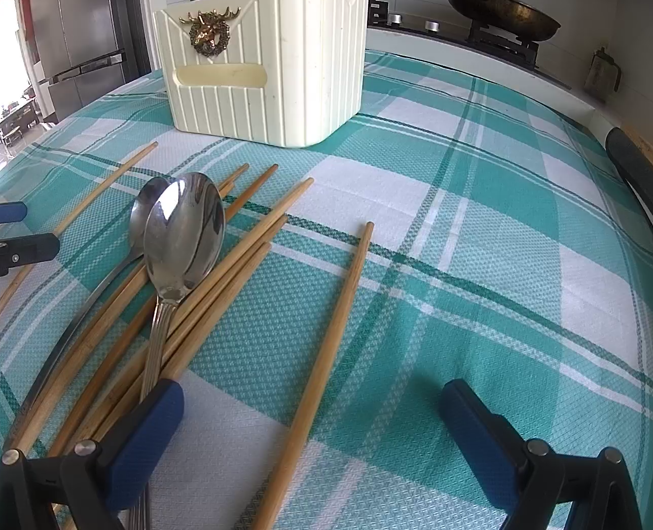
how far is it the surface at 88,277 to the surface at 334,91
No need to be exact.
21 centimetres.
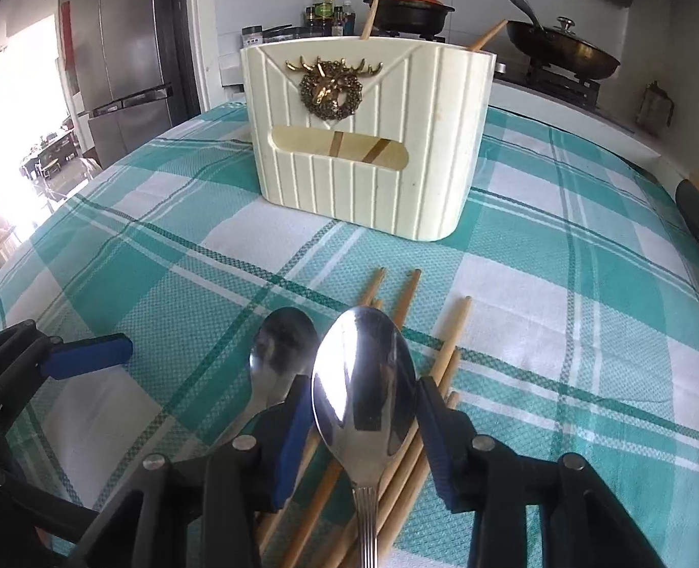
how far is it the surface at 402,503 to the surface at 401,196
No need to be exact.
16 centimetres.
